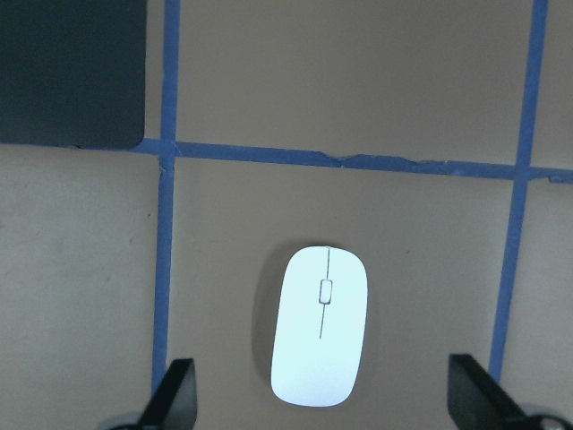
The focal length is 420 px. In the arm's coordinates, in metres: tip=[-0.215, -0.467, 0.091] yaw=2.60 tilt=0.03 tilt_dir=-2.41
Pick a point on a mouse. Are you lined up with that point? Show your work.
Mouse: at (320, 318)
Spot straight below the gripper: (306, 291)
Gap right in the image ≈ 0.009 m
Gap up in the image ≈ -0.018 m
Image right, in the arm's axes = (cos(yaw), sin(yaw)) = (cos(2.60), sin(2.60)) = (-0.857, 0.516)
Image up, in the arm's axes = (-sin(yaw), cos(yaw)) = (-0.516, -0.857)
Move = gap right · image right + gap up · image up = 0.009 · (-0.857, 0.516) + (-0.018) · (-0.516, -0.857) = (0.002, 0.020) m
Target = tip + move = (-0.215, -0.467) + (0.002, 0.020) = (-0.213, -0.447) m
Distance to move = √(0.002² + 0.020²) = 0.02010 m
Lined up (within 0.02 m)? 0.02010 ≥ 0.02, so no
